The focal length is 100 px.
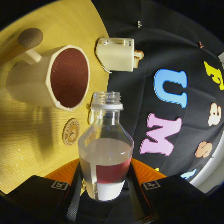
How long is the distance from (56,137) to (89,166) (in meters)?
0.175

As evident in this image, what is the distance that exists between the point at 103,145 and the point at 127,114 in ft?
2.055

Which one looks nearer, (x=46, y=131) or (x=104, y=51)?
(x=46, y=131)

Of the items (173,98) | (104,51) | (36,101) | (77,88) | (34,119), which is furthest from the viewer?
(173,98)

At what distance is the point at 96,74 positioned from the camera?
44.3 cm

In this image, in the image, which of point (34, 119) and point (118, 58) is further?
point (118, 58)

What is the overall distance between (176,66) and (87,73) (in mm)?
844

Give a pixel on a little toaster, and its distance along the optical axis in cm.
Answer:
[116, 54], 33.4 cm

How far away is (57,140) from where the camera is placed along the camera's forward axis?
22.2 cm

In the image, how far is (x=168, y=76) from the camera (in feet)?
2.134

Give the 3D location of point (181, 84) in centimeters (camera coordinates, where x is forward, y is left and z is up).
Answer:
(64.1, -55.1, 25.7)

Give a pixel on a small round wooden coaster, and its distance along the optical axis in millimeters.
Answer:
(71, 131), 273 millimeters

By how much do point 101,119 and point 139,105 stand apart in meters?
0.631

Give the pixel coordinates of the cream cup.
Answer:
(51,77)

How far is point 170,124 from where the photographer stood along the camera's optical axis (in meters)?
0.668

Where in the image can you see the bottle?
(105, 146)

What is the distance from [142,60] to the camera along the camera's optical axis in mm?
664

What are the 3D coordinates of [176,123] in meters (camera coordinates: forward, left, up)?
(0.661, -0.490, -0.092)

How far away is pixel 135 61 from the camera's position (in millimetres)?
409

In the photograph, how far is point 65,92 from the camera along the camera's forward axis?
126mm

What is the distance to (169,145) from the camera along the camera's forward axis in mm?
673

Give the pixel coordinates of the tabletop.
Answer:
(7, 146)
